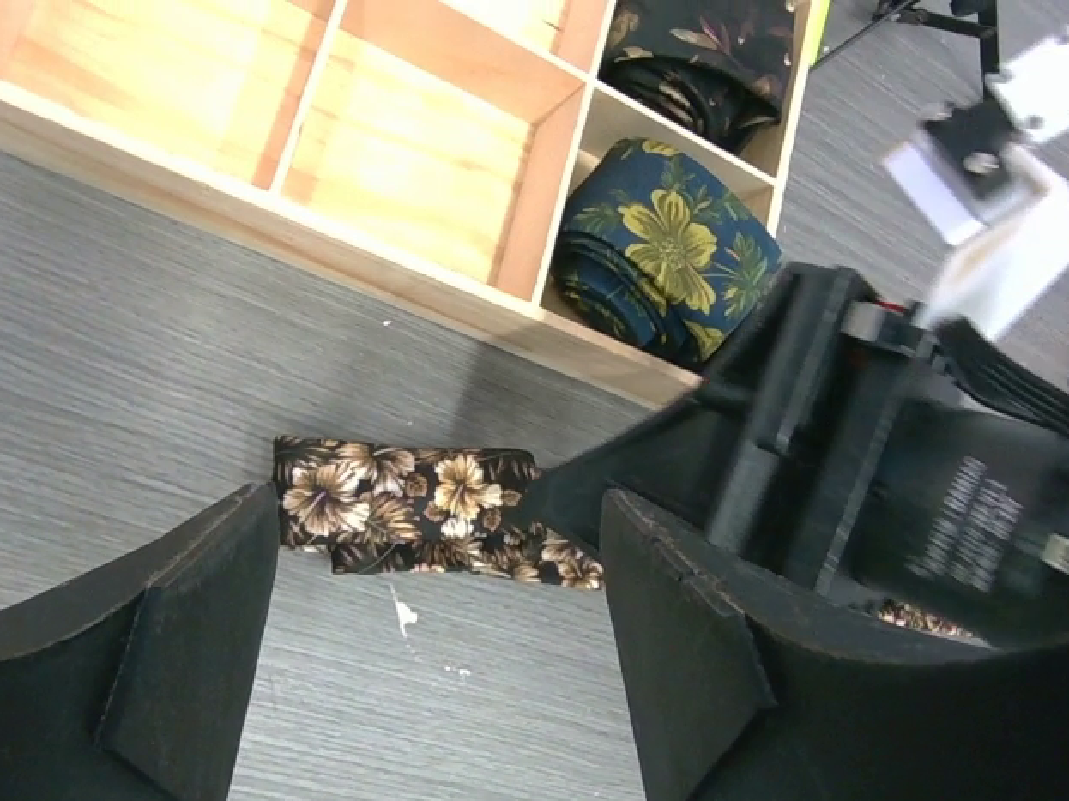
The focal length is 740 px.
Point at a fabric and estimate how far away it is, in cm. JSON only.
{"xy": [392, 506], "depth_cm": 28.2}
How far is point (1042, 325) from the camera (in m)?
0.495
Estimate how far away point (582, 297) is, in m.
0.323
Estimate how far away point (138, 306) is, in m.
0.292
